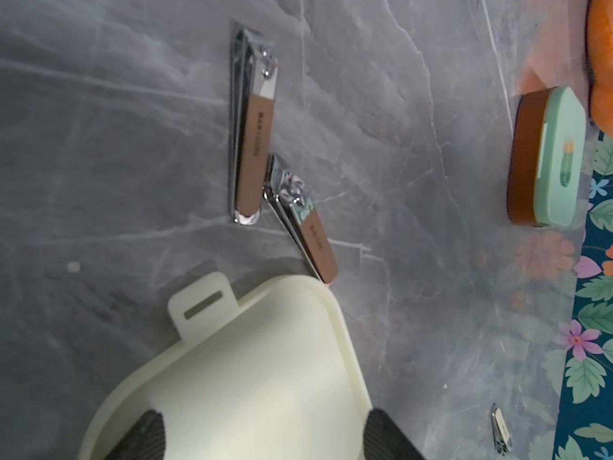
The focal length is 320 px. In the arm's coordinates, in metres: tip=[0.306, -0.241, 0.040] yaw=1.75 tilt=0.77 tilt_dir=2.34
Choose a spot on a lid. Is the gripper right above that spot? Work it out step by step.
Lid: at (248, 377)
Going straight down, the gripper lands at: (226, 391)
Offset right in the image ~ 0.011 m
Offset up in the image ~ 0.002 m
Image right, in the arm's axes = (cos(yaw), sin(yaw)) = (cos(1.75), sin(1.75)) = (-0.178, 0.984)
Image up, in the arm's axes = (-sin(yaw), cos(yaw)) = (-0.984, -0.178)
Move = offset right * image right + offset up * image up = 0.011 * (-0.178, 0.984) + 0.002 * (-0.984, -0.178) = (-0.004, 0.010) m
Goal = tip + move = (0.306, -0.241) + (-0.004, 0.010) = (0.302, -0.231) m
Length of the move = sqrt((-0.004)**2 + 0.010**2) = 0.011 m
Lined up (within 0.02 m)? 0.011 < 0.02, so yes
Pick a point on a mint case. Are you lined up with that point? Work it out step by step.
Mint case: at (554, 157)
Going straight down, the gripper lands at: (226, 391)
Offset right in the image ~ 0.294 m
Offset up in the image ~ 0.106 m
Image right, in the arm's axes = (cos(yaw), sin(yaw)) = (cos(1.75), sin(1.75)) = (-0.178, 0.984)
Image up, in the arm's axes = (-sin(yaw), cos(yaw)) = (-0.984, -0.178)
Move = offset right * image right + offset up * image up = 0.294 * (-0.178, 0.984) + 0.106 * (-0.984, -0.178) = (-0.157, 0.270) m
Goal = tip + move = (0.306, -0.241) + (-0.157, 0.270) = (0.149, 0.029) m
Length of the move = sqrt((-0.157)**2 + 0.270**2) = 0.312 m
Lined up (within 0.02 m)? 0.312 >= 0.02, so no
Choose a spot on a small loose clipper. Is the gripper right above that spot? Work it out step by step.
Small loose clipper: at (501, 429)
Going straight down, the gripper lands at: (226, 391)
Offset right in the image ~ 0.315 m
Offset up in the image ~ -0.138 m
Image right, in the arm's axes = (cos(yaw), sin(yaw)) = (cos(1.75), sin(1.75)) = (-0.178, 0.984)
Image up, in the arm's axes = (-sin(yaw), cos(yaw)) = (-0.984, -0.178)
Move = offset right * image right + offset up * image up = 0.315 * (-0.178, 0.984) + (-0.138) * (-0.984, -0.178) = (0.080, 0.335) m
Goal = tip + move = (0.306, -0.241) + (0.080, 0.335) = (0.386, 0.094) m
Length of the move = sqrt(0.080**2 + 0.335**2) = 0.344 m
Lined up (within 0.02 m)? 0.344 >= 0.02, so no
